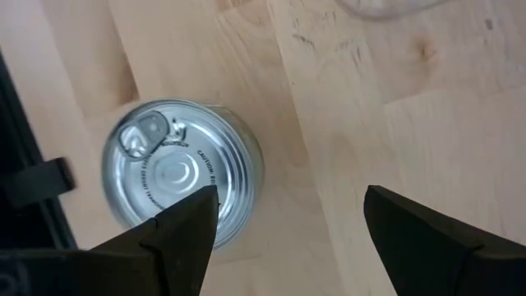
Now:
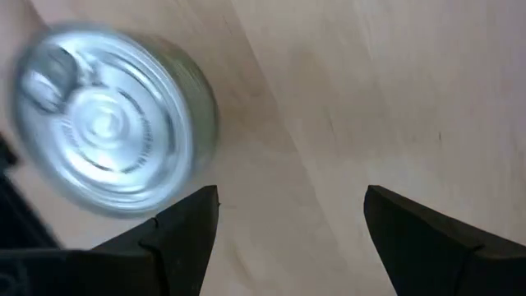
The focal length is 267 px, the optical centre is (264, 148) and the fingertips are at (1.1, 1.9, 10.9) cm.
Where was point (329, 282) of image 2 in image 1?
out of view
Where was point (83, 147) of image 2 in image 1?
[152, 190]
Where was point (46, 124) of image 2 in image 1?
[127, 167]
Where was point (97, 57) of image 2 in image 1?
[187, 125]
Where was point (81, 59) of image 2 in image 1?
[175, 125]
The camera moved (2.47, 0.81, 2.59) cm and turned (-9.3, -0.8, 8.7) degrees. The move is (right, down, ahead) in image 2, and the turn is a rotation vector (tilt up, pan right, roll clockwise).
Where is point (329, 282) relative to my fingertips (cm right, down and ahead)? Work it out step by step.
Same point in image 1: out of view, so can't triangulate
Estimated depth ≈ 16.3 cm
Right of the camera = (x - centre x) × depth / focal length = (329 - 264) × 16.3 / 267 = 4.0 cm
Down from the camera = (y - centre y) × depth / focal length = (282 - 148) × 16.3 / 267 = 8.2 cm
Offset = (right, down, depth) - fingertips = (4.0, 8.2, 16.3) - (1.1, 1.9, 10.9) = (2.9, 6.3, 5.4) cm
Is that point where the fingertips would close? no
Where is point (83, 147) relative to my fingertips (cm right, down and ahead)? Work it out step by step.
Same point in image 1: (152, 190)
Lens distortion: small
With the camera's turn undone = (152, 190) rotated by (9.3, 0.8, -8.7) degrees = (162, 162)
Parallax in x = 162 - 83 = 79 px
Pixels from centre = 162 - 264 = -102 px
Depth = (focal length × move right - pixels from centre × move ahead) / parallax = (267 × 2.47 - (-102) × 2.59) / 79 = (659.49 - (-264.18)) / 79 = 923.67 / 79 = 11.7 cm
Right of the camera ≈ -8.1 cm
Down from the camera ≈ -0.1 cm
Offset = (right, down, depth) - fingertips = (-8.1, -0.1, 11.7) - (1.1, 1.9, 10.9) = (-9.2, -2.0, 0.8) cm
Is that point where the fingertips would close? no
